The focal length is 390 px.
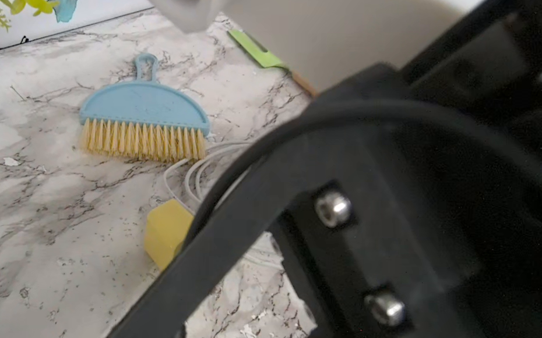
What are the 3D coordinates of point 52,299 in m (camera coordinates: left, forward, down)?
(0.138, 0.218, 0.078)

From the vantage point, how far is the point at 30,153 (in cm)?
29.2

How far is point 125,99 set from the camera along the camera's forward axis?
1.218 ft

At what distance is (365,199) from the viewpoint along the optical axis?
2.71 inches

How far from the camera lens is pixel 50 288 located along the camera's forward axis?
223 millimetres

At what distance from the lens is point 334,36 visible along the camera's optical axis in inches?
3.98

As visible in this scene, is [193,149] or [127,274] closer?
[127,274]

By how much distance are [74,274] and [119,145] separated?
0.122 meters

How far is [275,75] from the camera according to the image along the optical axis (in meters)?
0.500

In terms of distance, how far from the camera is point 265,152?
0.070 m

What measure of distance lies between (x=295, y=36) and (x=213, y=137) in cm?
28.7

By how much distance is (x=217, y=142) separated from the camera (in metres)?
0.381

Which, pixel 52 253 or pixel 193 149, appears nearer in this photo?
pixel 52 253

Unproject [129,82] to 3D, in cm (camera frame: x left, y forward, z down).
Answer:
(14.3, 38.8, -8.2)

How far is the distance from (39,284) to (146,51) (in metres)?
0.303

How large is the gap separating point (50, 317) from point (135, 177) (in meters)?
0.133

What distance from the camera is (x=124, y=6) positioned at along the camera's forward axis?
49.8 centimetres

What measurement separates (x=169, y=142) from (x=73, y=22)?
0.229m

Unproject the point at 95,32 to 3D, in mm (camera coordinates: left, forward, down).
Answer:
(204, 442, -150)

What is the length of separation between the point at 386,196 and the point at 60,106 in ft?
1.160
